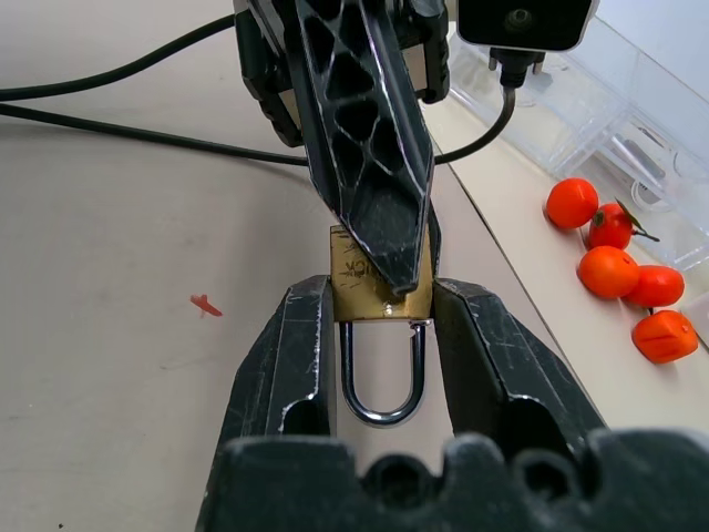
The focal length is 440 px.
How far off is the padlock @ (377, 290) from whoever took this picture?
10.1 centimetres
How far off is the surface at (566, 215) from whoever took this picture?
36.9 centimetres
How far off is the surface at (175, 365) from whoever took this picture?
18.3 centimetres
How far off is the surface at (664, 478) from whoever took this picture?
5.3 centimetres
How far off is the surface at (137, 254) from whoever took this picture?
20.3 centimetres
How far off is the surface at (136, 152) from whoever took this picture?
23.6 centimetres
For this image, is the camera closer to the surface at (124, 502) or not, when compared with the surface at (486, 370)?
no
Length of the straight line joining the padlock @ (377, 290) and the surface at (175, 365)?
12.0 centimetres
